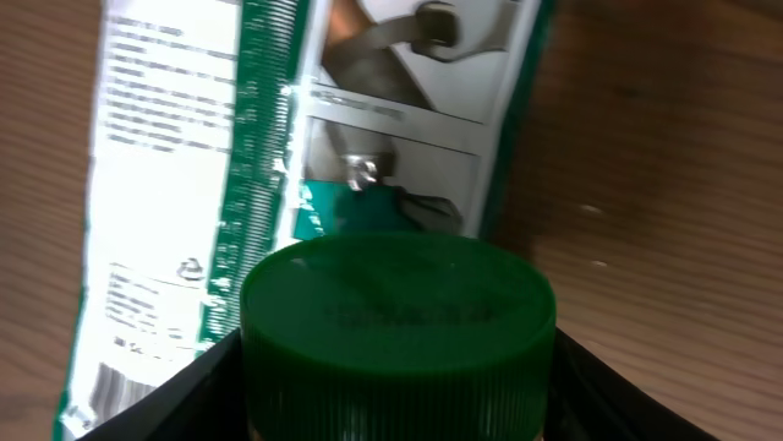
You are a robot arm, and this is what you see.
Q1. Which way should the gripper move sideways to get away from the green packet, left or right?
A1. right

Q2. Compared to the green lid, does the barcode lie to the left or the right in this wrist-camera image?
A2. left

Q3. To be at the barcode, must the green lid go farther from the camera or closer to it?
A3. farther

Q4. To get to the green packet, what vertical direction in the photo does the green lid need to move in?
A4. up

Q5. To reach where the green packet sits, must the green lid move closer to the camera or farther from the camera?
A5. farther

Q6. Assuming the green packet stays put, should the barcode be carried down or up in the picture to reach it?
A6. up

